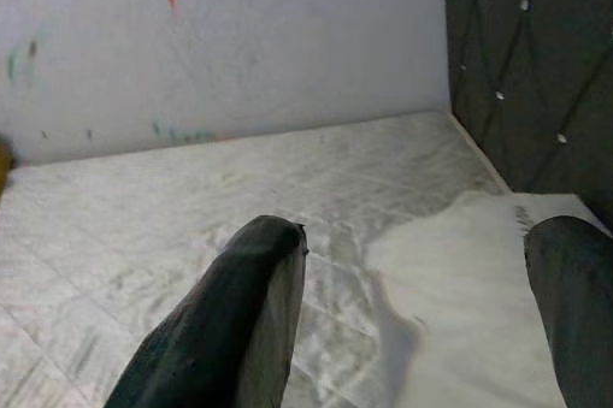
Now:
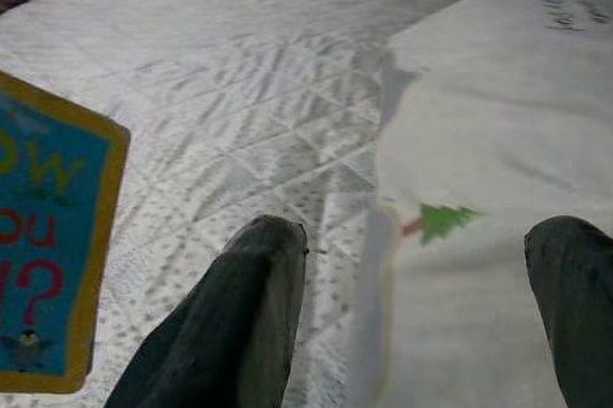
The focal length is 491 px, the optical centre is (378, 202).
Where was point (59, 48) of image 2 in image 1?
[22, 264]
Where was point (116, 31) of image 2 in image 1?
[81, 234]
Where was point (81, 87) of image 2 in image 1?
[50, 319]
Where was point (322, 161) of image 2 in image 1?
[320, 397]
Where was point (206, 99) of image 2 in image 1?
hidden
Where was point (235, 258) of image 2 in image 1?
on the gripper
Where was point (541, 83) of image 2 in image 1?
[547, 373]
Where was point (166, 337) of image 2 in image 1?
on the gripper
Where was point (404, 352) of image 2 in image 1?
out of view
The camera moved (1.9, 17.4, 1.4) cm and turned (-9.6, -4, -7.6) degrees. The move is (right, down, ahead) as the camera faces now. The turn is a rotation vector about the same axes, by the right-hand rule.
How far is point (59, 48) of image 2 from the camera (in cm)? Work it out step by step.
Match in image 1: (22, 264)
Lens distortion: small
With the camera's turn undone = (22, 264) rotated by (9.6, 4, 7.6) degrees = (72, 137)
Shift in y = 137 - 48 = 89 px
Pixels from centre = 137 - 202 = -65 px
Depth = (focal length * move down - pixels from centre * move ahead) / shift = (491 * 17.4 - (-65) * 1.4) / 89 = (8543.4 - (-91)) / 89 = 8634.4 / 89 = 97.0 cm
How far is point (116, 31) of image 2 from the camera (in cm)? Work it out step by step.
Match in image 1: (81, 234)
Lens distortion: small
With the camera's turn undone = (81, 234) rotated by (9.6, 4, 7.6) degrees = (127, 116)
Shift in y = 116 - 31 = 85 px
Pixels from centre = 116 - 202 = -86 px
Depth = (focal length * move down - pixels from centre * move ahead) / shift = (491 * 17.4 - (-86) * 1.4) / 85 = (8543.4 - (-120.4)) / 85 = 8663.8 / 85 = 101.9 cm
